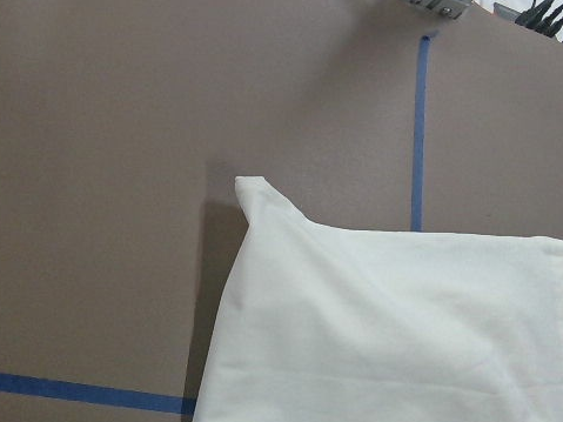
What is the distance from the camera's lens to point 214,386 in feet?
1.12

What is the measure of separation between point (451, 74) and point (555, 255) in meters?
0.19

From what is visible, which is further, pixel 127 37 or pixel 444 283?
pixel 444 283

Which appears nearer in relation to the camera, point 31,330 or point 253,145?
point 31,330

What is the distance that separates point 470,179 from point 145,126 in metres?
0.28

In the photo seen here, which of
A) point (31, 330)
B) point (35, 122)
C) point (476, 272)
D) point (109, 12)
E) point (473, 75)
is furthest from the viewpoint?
point (473, 75)

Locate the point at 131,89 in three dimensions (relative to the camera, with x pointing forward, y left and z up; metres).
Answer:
(0.387, 0.108, 0.087)

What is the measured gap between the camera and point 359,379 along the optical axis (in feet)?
1.29

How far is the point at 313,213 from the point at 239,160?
2.75 inches

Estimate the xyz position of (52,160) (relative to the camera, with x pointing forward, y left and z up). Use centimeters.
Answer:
(35.3, 15.1, 3.3)

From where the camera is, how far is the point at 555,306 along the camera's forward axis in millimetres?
489

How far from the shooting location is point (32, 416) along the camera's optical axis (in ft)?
1.02

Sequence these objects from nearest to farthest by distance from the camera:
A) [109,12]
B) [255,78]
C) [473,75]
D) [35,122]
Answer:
[35,122] < [109,12] < [255,78] < [473,75]

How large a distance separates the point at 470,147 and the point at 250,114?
0.686ft

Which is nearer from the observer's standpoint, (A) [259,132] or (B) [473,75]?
(A) [259,132]

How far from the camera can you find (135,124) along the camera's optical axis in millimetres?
383

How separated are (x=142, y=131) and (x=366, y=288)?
20.2 centimetres

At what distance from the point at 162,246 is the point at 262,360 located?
101mm

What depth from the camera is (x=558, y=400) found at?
1.511 feet

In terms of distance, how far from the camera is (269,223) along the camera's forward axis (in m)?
0.39

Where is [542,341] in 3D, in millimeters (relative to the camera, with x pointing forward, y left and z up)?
(473, -218, -109)

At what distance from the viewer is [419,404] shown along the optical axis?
0.41 metres

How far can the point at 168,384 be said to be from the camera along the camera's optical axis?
345 millimetres
